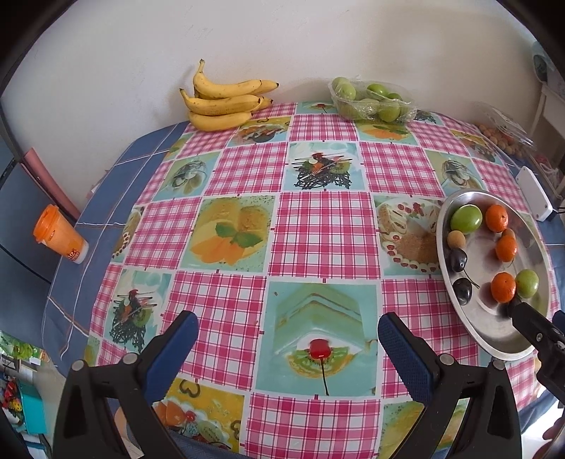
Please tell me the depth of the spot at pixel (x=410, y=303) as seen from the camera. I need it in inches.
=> approx. 7.7 in
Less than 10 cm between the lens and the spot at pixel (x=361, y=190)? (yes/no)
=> no
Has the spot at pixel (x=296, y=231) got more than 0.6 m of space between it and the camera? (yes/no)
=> no
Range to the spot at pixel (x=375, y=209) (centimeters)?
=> approx. 26.0 cm
